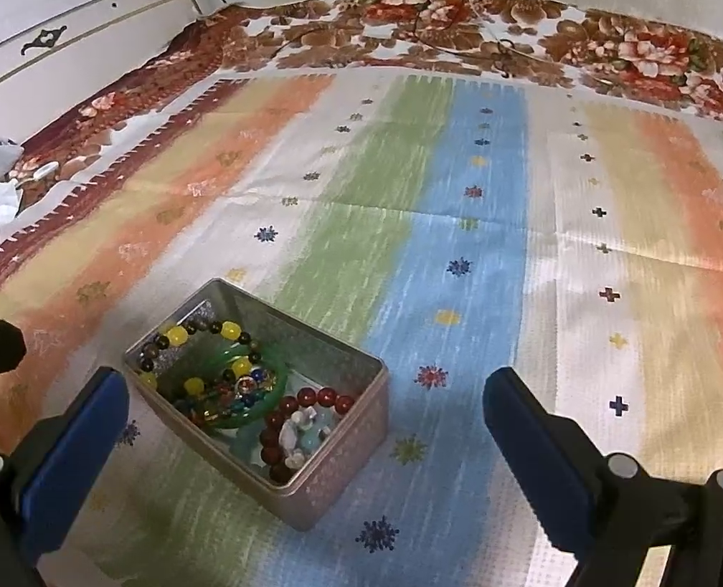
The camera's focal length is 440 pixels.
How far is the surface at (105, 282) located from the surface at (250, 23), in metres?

0.959

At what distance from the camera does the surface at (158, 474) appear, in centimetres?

25.8

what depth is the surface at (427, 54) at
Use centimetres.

81.0

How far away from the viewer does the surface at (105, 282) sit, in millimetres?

385

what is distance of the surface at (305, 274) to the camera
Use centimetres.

39.0

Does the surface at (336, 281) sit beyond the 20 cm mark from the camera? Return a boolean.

true

